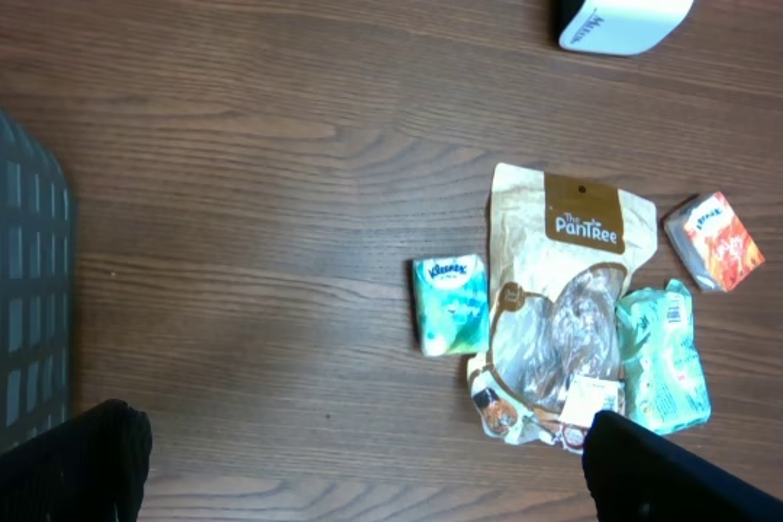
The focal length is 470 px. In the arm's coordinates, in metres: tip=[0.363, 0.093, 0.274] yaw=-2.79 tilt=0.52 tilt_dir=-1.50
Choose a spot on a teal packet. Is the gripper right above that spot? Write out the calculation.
Teal packet: at (667, 390)
Spot straight below the gripper: (305, 320)
Gap right in the picture ≈ 0.299 m
Gap up in the picture ≈ -0.059 m
Picture right, in the arm's axes = (cos(yaw), sin(yaw)) = (cos(-2.79), sin(-2.79)) = (-0.939, -0.344)
Picture up, in the arm's axes = (-sin(yaw), cos(yaw)) = (0.344, -0.939)
Move = gap right · picture right + gap up · picture up = 0.299 · (-0.939, -0.344) + (-0.059) · (0.344, -0.939) = (-0.301, -0.047) m
New position = tip + move = (0.363, 0.093) + (-0.301, -0.047) = (0.062, 0.046) m
Distance to move = √((-0.301)² + (-0.047)²) = 0.305 m
Lined up (within 0.02 m)? 0.305 ≥ 0.02, so no
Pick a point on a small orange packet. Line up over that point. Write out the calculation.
Small orange packet: at (709, 237)
Spot straight below the gripper: (305, 320)
Gap right in the picture ≈ 0.343 m
Gap up in the picture ≈ 0.071 m
Picture right, in the arm's axes = (cos(yaw), sin(yaw)) = (cos(-2.79), sin(-2.79)) = (-0.939, -0.344)
Picture up, in the arm's axes = (-sin(yaw), cos(yaw)) = (0.344, -0.939)
Move = gap right · picture right + gap up · picture up = 0.343 · (-0.939, -0.344) + 0.071 · (0.344, -0.939) = (-0.298, -0.185) m
New position = tip + move = (0.363, 0.093) + (-0.298, -0.185) = (0.065, -0.092) m
Distance to move = √((-0.298)² + (-0.185)²) = 0.351 m
Lined up before the move (within 0.02 m)? 0.351 ≥ 0.02, so no
